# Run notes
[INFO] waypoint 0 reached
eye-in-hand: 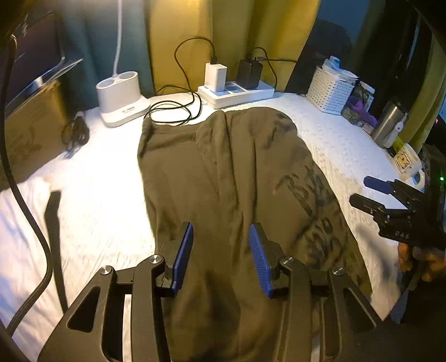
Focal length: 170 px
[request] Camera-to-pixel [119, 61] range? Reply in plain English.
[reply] 228 millimetres, roughly.
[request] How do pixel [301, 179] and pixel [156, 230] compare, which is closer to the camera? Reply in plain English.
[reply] Pixel [156, 230] is nearer the lens.
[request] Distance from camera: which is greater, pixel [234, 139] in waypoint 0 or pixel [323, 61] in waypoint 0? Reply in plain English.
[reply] Pixel [323, 61] in waypoint 0 is deeper.
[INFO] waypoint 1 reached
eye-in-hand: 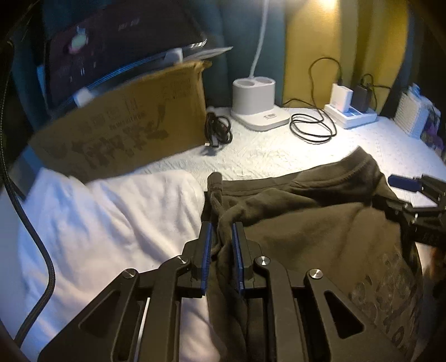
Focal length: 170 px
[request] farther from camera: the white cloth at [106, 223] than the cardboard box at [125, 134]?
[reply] No.
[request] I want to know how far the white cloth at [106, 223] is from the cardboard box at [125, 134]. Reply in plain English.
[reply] It comes to 121 millimetres.
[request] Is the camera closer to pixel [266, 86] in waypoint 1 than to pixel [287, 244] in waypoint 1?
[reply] No.
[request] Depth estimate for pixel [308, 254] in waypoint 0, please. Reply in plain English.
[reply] Approximately 151 millimetres.
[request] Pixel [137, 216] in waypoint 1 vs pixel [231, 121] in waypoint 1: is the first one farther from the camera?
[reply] No.
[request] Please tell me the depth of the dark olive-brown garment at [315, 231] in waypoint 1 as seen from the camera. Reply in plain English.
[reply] Looks like 139 millimetres.
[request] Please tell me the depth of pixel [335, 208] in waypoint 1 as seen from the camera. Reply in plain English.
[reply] About 152 millimetres.
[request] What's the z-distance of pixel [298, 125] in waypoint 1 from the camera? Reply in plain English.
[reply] That's 295 millimetres.
